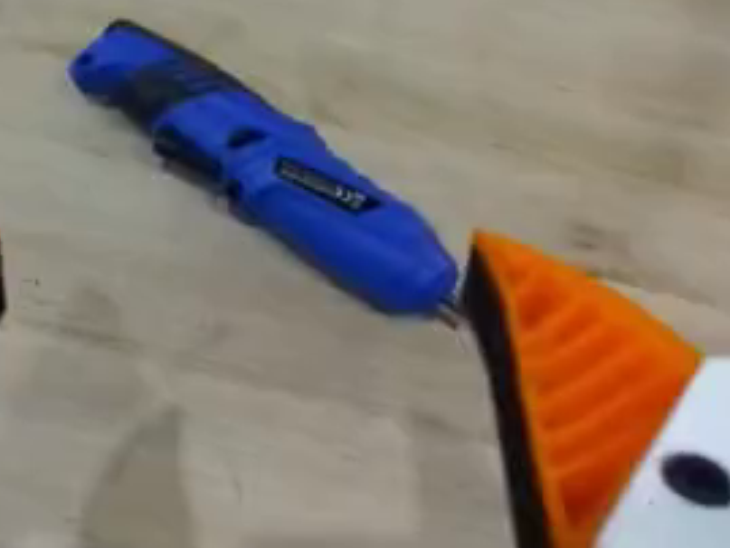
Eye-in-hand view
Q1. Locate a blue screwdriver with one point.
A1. (x=261, y=169)

